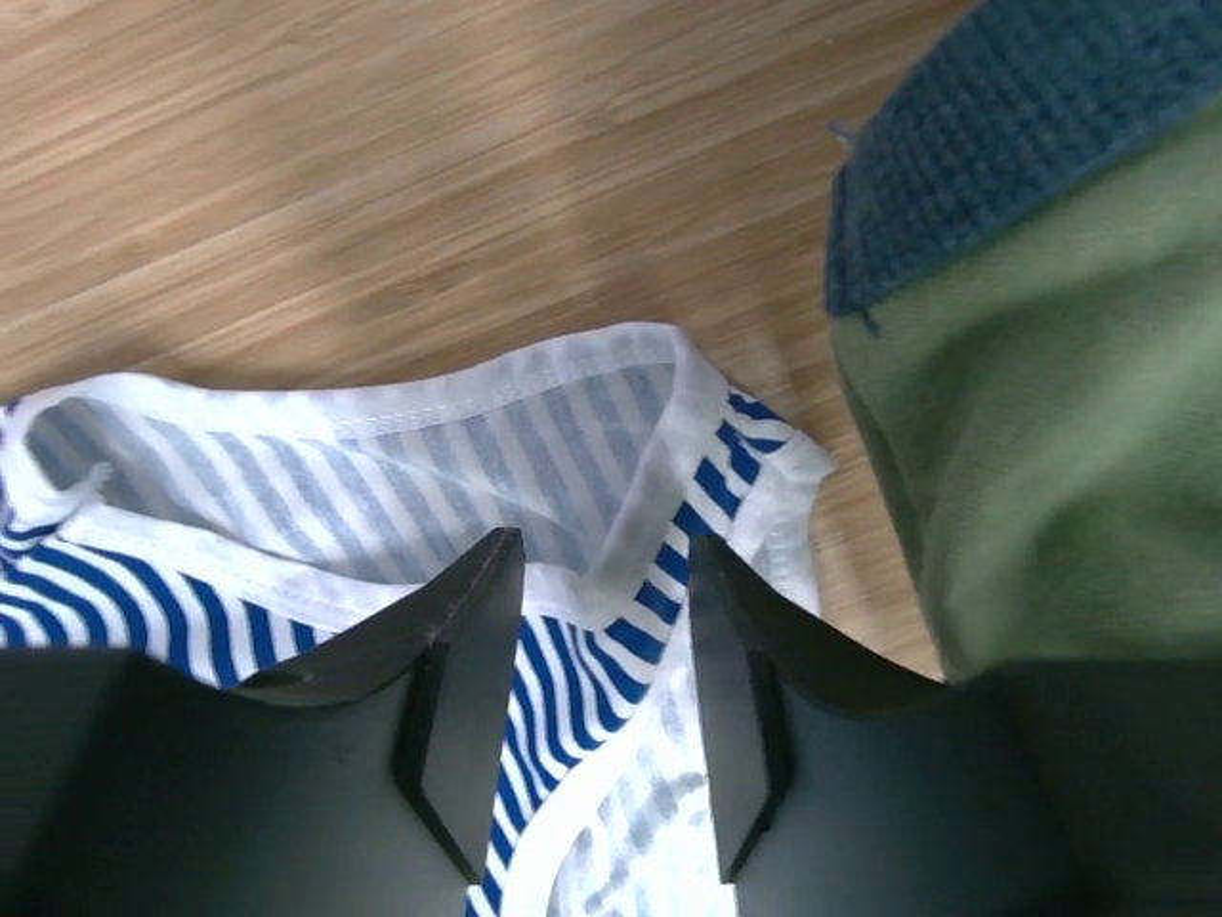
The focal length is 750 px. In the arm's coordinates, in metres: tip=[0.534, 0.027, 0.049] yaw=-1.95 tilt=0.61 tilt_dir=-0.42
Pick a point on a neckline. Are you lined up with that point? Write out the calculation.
Neckline: pixel (325, 600)
Spot straight below the gripper: (598, 503)
Offset right in the image ≈ -0.063 m
Offset up in the image ≈ -0.022 m
Image right, in the arm's axes = (cos(yaw), sin(yaw)) = (cos(-1.95), sin(-1.95)) = (-0.370, -0.929)
Image up, in the arm's axes = (-sin(yaw), cos(yaw)) = (0.929, -0.370)
Move = offset right * image right + offset up * image up = -0.063 * (-0.370, -0.929) + (-0.022) * (0.929, -0.370) = (0.003, 0.067) m
Target = tip + move = (0.534, 0.027) + (0.003, 0.067) = (0.537, 0.094) m
Distance to move = sqrt(0.003^2 + 0.067^2) = 0.067 m
Lined up (within 0.02 m)? 0.067 >= 0.02, so no
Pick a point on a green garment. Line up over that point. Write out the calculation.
Green garment: pixel (1033, 390)
Spot straight below the gripper: (598, 503)
Offset right in the image ≈ 0.035 m
Offset up in the image ≈ 0.046 m
Image right, in the arm's axes = (cos(yaw), sin(yaw)) = (cos(-1.95), sin(-1.95)) = (-0.370, -0.929)
Image up, in the arm's axes = (-sin(yaw), cos(yaw)) = (0.929, -0.370)
Move = offset right * image right + offset up * image up = 0.035 * (-0.370, -0.929) + 0.046 * (0.929, -0.370) = (0.030, -0.050) m
Target = tip + move = (0.534, 0.027) + (0.030, -0.050) = (0.564, -0.023) m
Distance to move = sqrt(0.030^2 + (-0.050)^2) = 0.058 m
Lined up before the move (within 0.02 m)? 0.058 >= 0.02, so no
